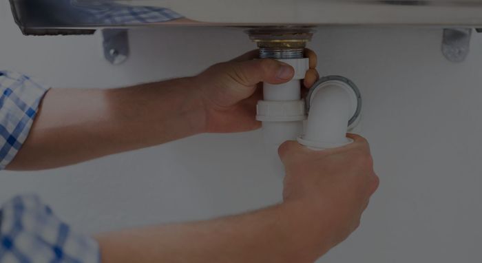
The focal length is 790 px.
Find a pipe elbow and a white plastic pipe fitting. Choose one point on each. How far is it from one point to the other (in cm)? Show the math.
Pipe elbow: pixel (330, 113), depth: about 83.6 cm
White plastic pipe fitting: pixel (284, 106), depth: about 87.2 cm
Difference in the image plane: about 4.8 cm
Depth difference = 87.2 - 83.6 = 3.6 cm
Total distance = sqrt(difference in the image plane^2 + depth difference^2) = sqrt(4.8^2 + 3.6^2) = 6.0 cm
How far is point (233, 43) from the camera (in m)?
1.051
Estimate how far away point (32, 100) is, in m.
0.964
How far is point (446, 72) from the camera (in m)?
1.046
